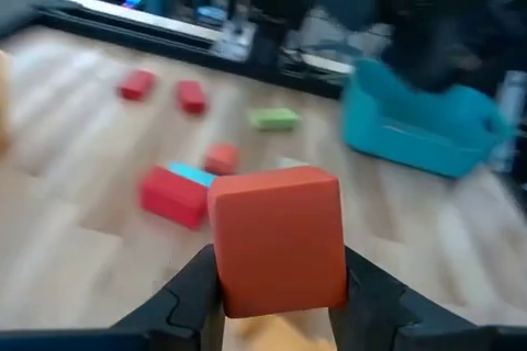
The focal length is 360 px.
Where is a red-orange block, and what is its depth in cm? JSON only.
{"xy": [279, 244], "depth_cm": 8.0}
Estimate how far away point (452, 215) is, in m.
0.415
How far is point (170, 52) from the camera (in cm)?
57.1
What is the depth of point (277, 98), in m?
0.546
